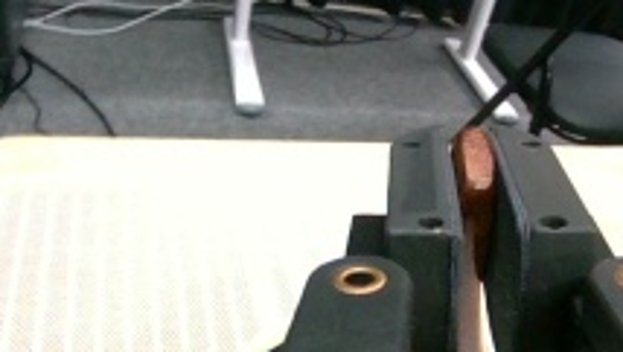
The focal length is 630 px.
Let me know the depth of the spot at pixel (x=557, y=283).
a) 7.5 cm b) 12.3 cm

a

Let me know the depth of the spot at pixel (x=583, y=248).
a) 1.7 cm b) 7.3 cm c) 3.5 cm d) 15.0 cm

b

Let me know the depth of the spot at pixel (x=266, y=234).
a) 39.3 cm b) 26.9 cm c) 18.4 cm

a

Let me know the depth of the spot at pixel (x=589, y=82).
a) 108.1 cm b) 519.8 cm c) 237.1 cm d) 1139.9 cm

a

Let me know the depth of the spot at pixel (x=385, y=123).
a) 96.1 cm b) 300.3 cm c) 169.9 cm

c

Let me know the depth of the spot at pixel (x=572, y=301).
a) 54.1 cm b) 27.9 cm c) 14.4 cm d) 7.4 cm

d

